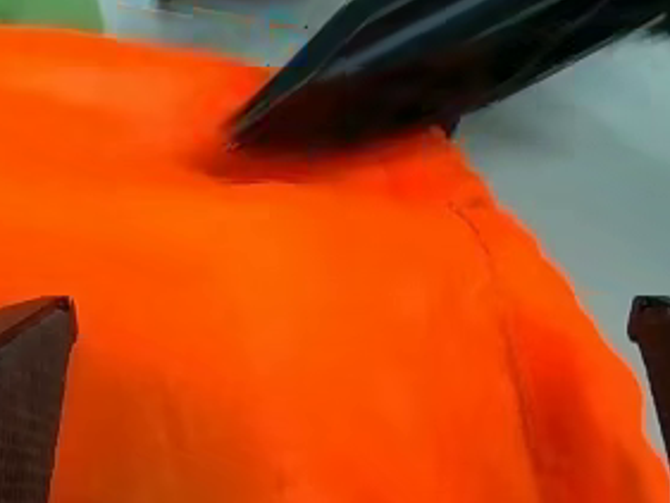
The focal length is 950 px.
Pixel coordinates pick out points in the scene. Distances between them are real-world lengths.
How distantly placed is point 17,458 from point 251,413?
0.036m

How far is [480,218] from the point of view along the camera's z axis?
0.144m

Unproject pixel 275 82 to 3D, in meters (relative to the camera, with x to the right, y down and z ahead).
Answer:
(-0.009, -0.025, 0.141)

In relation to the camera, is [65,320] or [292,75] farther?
[292,75]

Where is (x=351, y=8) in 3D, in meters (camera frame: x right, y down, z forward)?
(0.002, -0.036, 0.142)

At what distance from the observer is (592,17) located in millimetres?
148

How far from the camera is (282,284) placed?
0.415 ft

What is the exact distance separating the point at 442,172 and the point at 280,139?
27mm

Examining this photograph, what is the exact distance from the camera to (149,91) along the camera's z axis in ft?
0.517

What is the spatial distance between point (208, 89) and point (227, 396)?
0.066m

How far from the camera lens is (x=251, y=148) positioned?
14.6 centimetres

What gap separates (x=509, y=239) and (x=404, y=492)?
1.78 inches

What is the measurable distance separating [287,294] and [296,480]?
0.087ft

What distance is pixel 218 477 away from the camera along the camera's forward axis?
4.24 inches

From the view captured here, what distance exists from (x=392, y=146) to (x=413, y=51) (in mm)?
21

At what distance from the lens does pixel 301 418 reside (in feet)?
0.373

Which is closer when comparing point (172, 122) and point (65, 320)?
point (65, 320)

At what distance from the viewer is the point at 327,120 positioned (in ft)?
0.471

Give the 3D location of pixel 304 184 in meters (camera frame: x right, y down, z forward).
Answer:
(-0.005, -0.010, 0.146)

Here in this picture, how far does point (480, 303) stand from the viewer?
0.425ft
